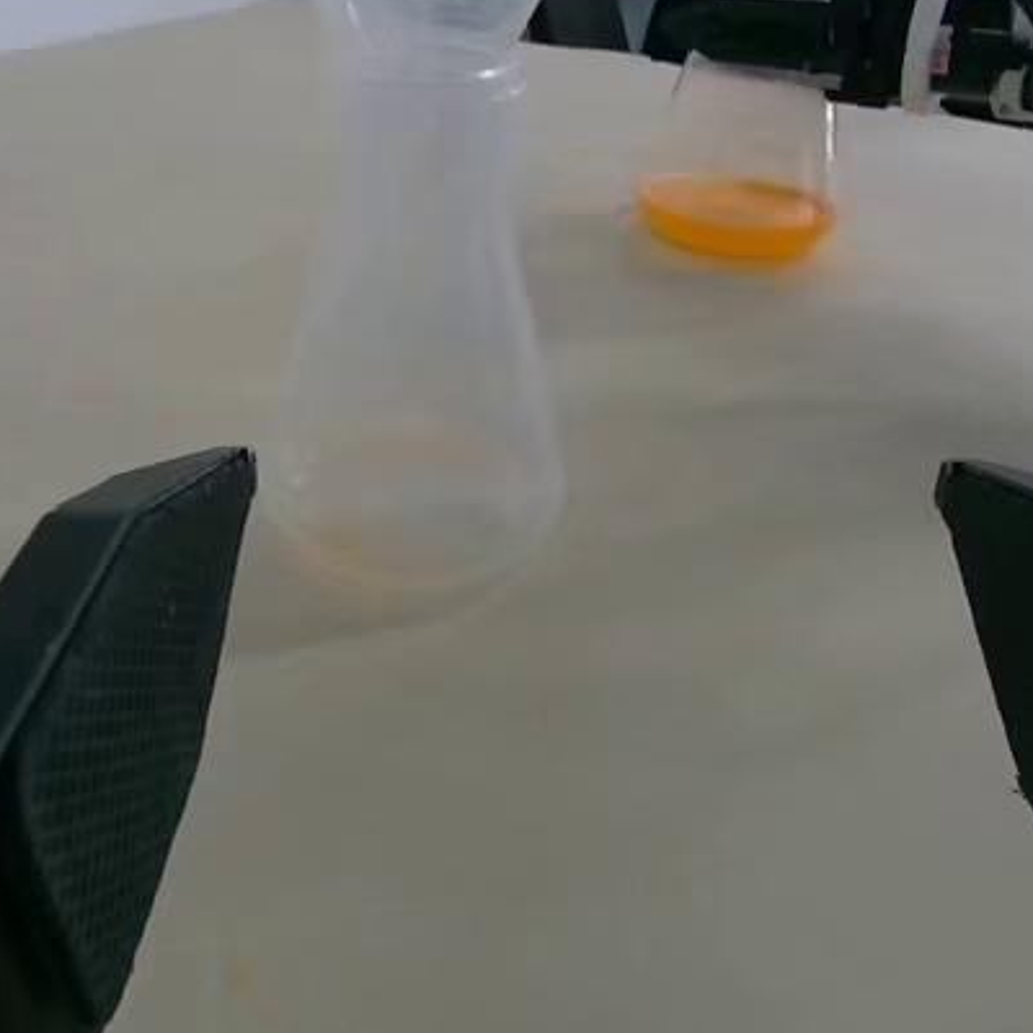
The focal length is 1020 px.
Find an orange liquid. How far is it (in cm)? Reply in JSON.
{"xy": [747, 220], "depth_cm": 42.6}
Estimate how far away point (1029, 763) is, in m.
0.083
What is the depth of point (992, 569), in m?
0.093
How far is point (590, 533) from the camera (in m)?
0.274
